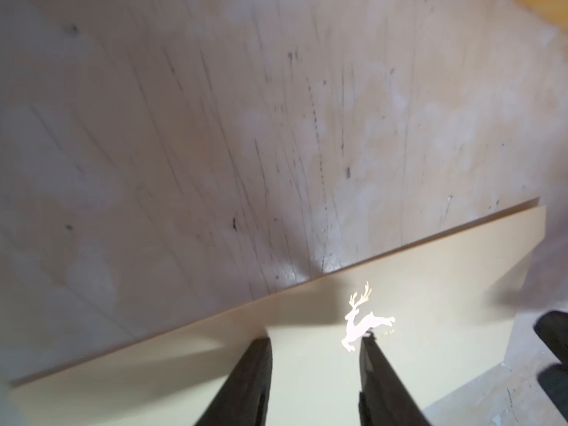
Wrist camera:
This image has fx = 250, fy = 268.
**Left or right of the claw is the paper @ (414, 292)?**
I'd say right.

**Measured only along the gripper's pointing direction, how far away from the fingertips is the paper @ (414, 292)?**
Roughly 1.2 in.

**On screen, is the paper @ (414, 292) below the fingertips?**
No.

